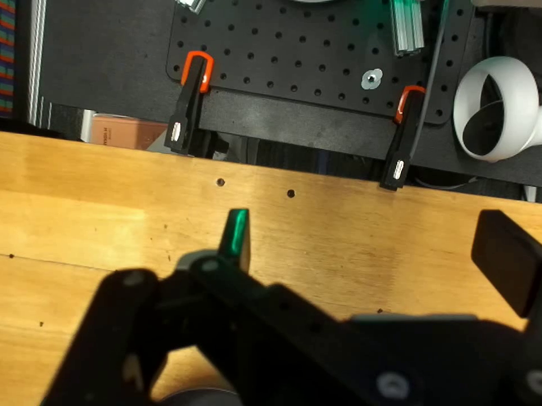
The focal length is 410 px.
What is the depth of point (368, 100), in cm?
44.6
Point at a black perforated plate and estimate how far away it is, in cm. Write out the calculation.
Pixel: (294, 49)
Edge pixels: (167, 58), (431, 58)
Apparent size = 431 - 167 = 264 px
Actual size ~ 28.6 cm
Depth = focal length * actual size / apparent size = 410 * 28.6 / 264 = 44.4 cm
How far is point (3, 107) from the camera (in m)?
1.043
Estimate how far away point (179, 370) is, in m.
0.495
